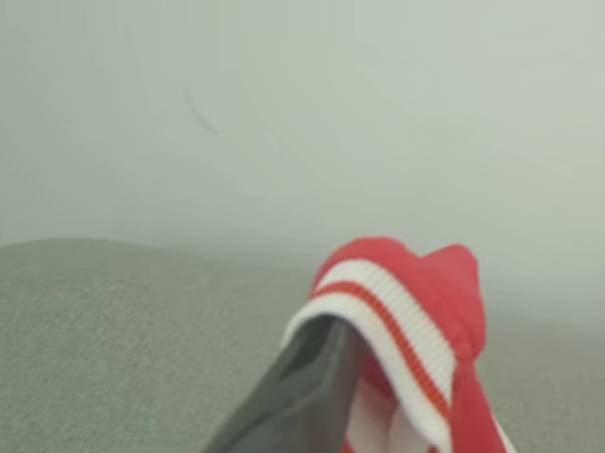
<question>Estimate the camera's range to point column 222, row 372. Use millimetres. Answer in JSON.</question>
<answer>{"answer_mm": 307}</answer>
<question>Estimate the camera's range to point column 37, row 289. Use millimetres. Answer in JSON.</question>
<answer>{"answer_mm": 370}</answer>
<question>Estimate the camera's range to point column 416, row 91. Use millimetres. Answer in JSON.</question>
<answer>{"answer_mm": 420}</answer>
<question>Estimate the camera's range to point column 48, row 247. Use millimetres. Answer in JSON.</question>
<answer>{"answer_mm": 419}</answer>
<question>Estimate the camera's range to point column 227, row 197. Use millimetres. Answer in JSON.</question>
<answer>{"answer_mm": 517}</answer>
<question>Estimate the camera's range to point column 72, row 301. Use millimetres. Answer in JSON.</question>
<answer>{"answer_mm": 358}</answer>
